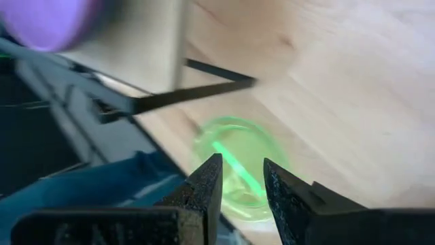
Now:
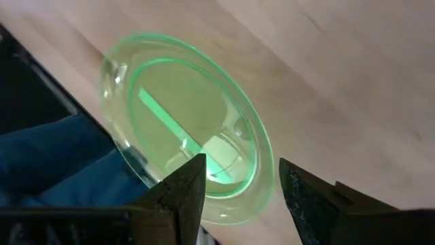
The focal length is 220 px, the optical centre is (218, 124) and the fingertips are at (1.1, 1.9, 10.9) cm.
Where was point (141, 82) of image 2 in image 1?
[218, 138]
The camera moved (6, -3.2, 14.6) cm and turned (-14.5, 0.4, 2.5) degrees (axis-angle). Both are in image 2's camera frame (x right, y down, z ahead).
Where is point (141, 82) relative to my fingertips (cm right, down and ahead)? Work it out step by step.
In image 1: (218, 138)
Lens distortion: small
Without the rotation = (218, 138) rotated by (14.5, -0.4, -2.5) degrees = (216, 82)
Disparity in x = 216 - 141 = 75 px
Pixels from centre = 216 - 218 = -2 px
Depth = (focal length * move right - pixels from centre * move ahead) / disparity = (220 * 6 - (-2) * 14.6) / 75 = (1320 - (-29.2)) / 75 = 1349.2 / 75 = 18.0 cm
Right of the camera = (x - centre x) * depth / focal length = (141 - 218) * 18.0 / 220 = -6.3 cm
Down from the camera = (y - centre y) * depth / focal length = (82 - 124) * 18.0 / 220 = -3.4 cm
Offset = (right, down, depth) - fingertips = (-6.3, -3.4, 18.0) - (1.1, 1.9, 10.9) = (-7.4, -5.3, 7.1) cm
Is that point where the fingertips would close? no
